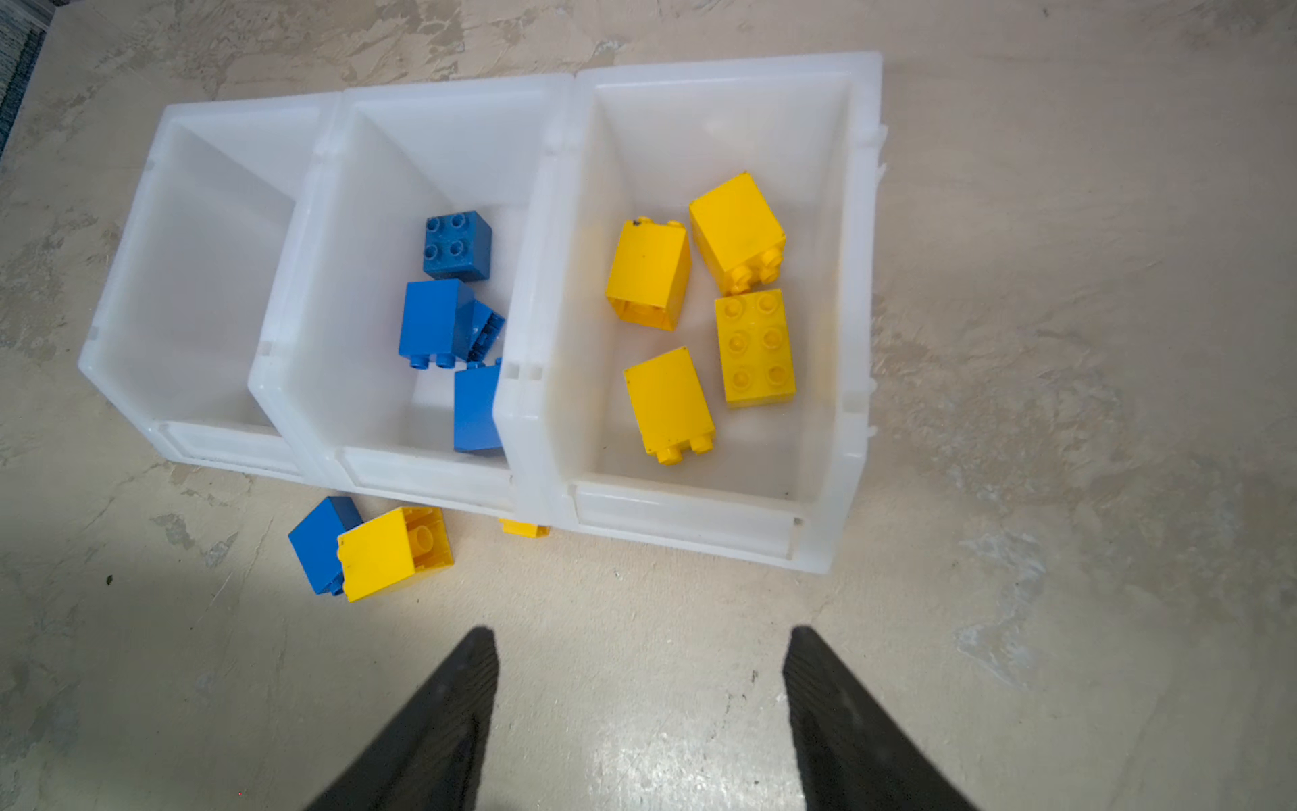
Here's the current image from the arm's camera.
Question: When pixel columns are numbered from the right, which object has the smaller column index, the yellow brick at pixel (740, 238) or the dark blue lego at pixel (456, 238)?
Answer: the yellow brick

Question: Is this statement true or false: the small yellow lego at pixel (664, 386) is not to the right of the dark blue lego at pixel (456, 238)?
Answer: false

